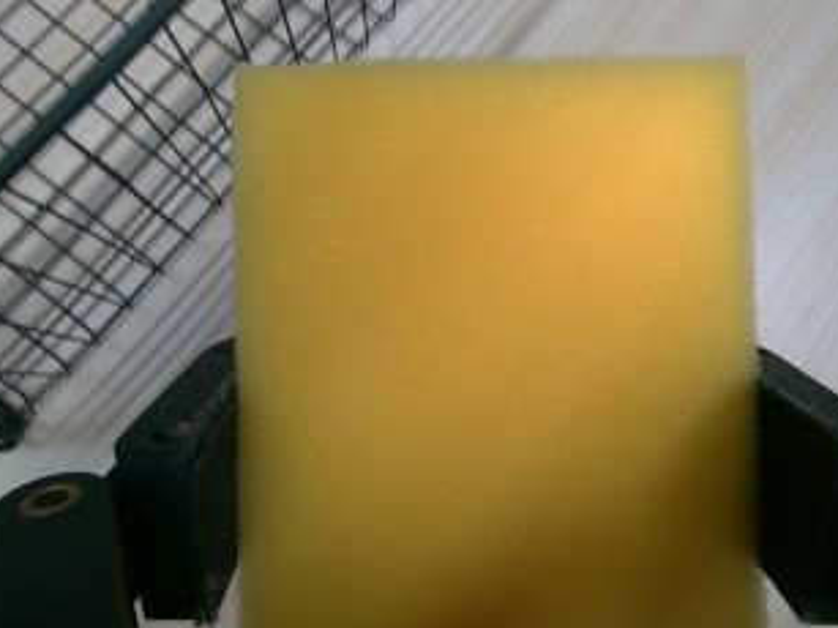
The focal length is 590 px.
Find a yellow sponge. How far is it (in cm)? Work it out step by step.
Position in the image: (492, 356)
Opposite edges: (237, 361), (753, 355)
Apparent span = √((753 - 237)² + (361 - 355)²) = 516 px
Physical span ≈ 6.8 cm
Depth = focal length × physical span / apparent span = 590 × 6.8 / 516 = 7.8 cm
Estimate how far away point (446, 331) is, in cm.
7.6
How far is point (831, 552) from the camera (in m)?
0.068
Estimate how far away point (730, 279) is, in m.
0.077
